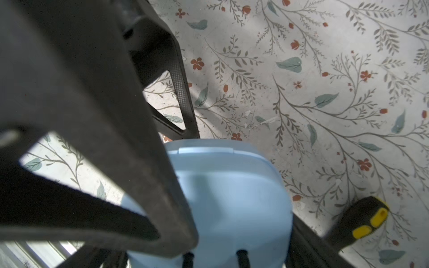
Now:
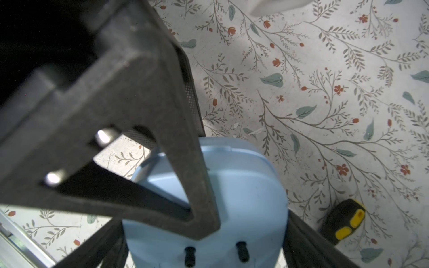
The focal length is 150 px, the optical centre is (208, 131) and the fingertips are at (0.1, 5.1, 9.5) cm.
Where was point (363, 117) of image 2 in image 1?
[393, 107]
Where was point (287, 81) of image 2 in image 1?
[306, 66]
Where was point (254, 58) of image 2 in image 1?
[270, 40]
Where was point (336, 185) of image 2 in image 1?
[356, 181]
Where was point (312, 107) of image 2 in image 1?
[333, 95]
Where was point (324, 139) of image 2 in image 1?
[345, 130]
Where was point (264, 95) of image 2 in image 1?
[280, 81]
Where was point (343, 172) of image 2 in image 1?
[364, 167]
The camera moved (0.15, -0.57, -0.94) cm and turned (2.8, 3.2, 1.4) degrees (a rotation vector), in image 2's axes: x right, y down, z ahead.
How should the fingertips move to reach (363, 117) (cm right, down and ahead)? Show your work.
Match in image 1: (393, 107)
Lens distortion: small
Without the rotation = (393, 107) rotated by (-2.8, -3.2, -1.4) degrees = (372, 112)
Parallax in x = 372 - 363 = 9 px, too small to triangulate
Depth by eye ~ 22.0 cm
Right of the camera ~ 22.9 cm
Down from the camera ~ -1.9 cm
Offset = (right, down, depth) - fingertips = (22.9, -1.9, 22.0) - (0.1, 5.1, 9.5) = (22.8, -7.0, 12.5) cm
Between the fingers? no
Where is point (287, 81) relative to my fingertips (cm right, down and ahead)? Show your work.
Match in image 1: (306, 66)
Lens distortion: small
Without the rotation = (306, 66) rotated by (-2.8, -3.2, -1.4) degrees = (291, 74)
Parallax in y = 74 - 81 = -7 px, too small to triangulate
Depth by eye ~ 22.0 cm
Right of the camera ~ 11.7 cm
Down from the camera ~ -6.8 cm
Offset = (right, down, depth) - fingertips = (11.7, -6.8, 22.0) - (0.1, 5.1, 9.5) = (11.6, -11.9, 12.5) cm
Between the fingers? no
